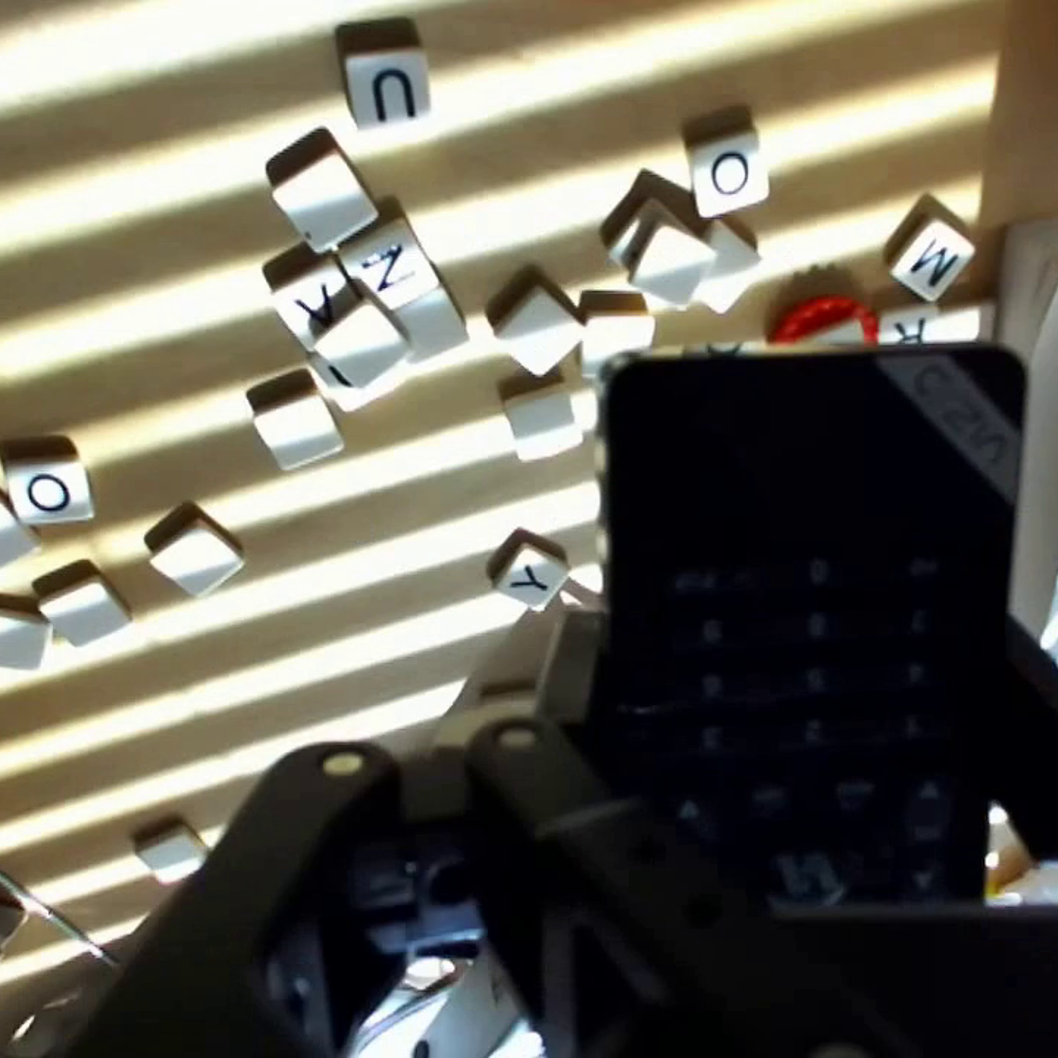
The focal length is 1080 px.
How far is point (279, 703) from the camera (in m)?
0.353
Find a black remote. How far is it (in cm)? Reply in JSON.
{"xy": [808, 469], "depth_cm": 13.9}
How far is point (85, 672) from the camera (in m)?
0.330
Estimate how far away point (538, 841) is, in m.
0.103
